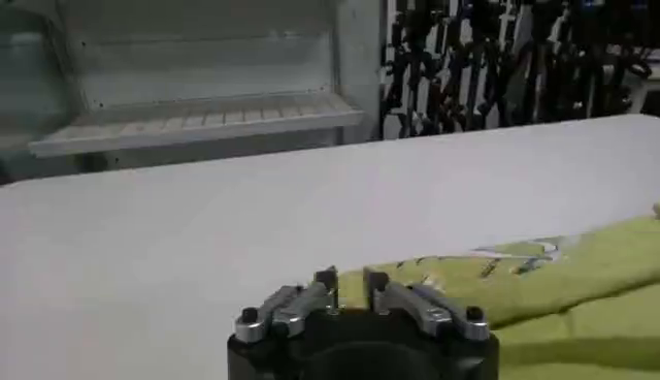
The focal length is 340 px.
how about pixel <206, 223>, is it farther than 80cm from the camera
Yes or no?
No

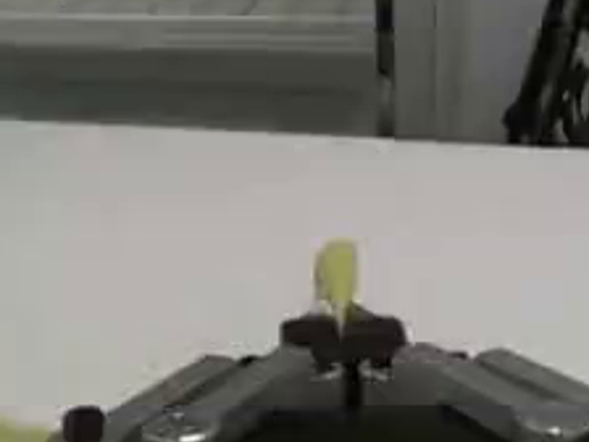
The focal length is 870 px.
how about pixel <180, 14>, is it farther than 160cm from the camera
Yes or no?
No

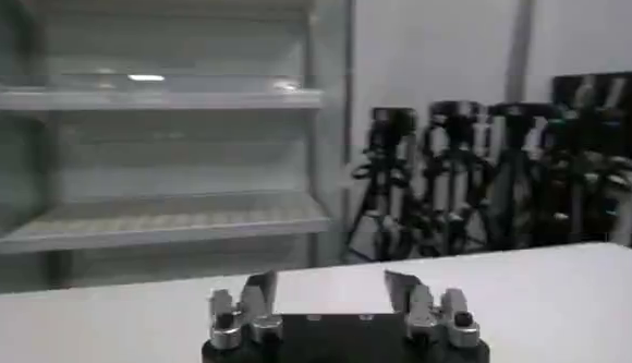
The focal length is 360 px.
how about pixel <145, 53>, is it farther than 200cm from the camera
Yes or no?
No

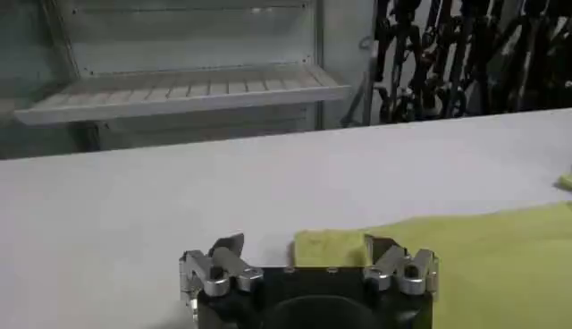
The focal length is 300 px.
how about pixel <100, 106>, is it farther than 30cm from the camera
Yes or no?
Yes

